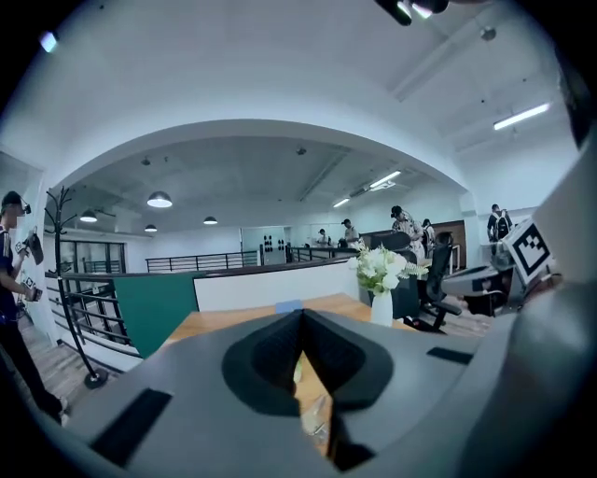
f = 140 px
Input: Which is nearer to us in this shot, the point at 377,123 or the point at 291,143?
Output: That's the point at 377,123.
Input: Camera distance of the point at 326,194?
Output: 17.4 ft.
Input: ok so the point at 227,128 and the point at 355,143, which one is further away from the camera in this shot
Output: The point at 355,143 is further away.
Input: what's the real distance the point at 355,143 to the point at 326,194
Output: The distance is about 13.7 ft.
Input: The point at 221,231 is it farther from camera than the point at 424,202?
Output: yes
